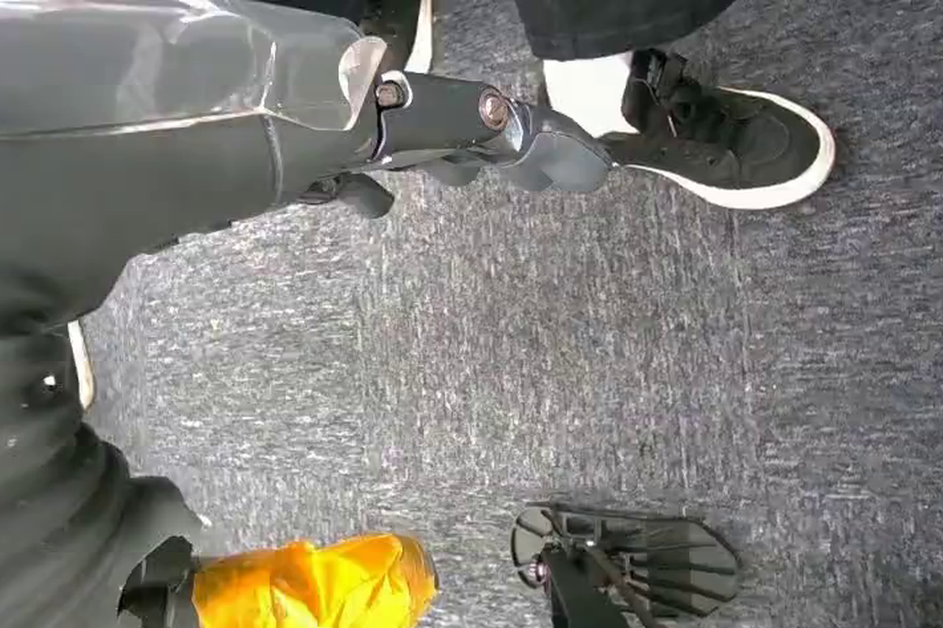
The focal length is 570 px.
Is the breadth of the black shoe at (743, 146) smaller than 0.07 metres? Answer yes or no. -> no
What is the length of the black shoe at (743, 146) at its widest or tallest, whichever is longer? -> around 0.186 metres
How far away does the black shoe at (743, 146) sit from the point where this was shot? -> around 0.491 metres
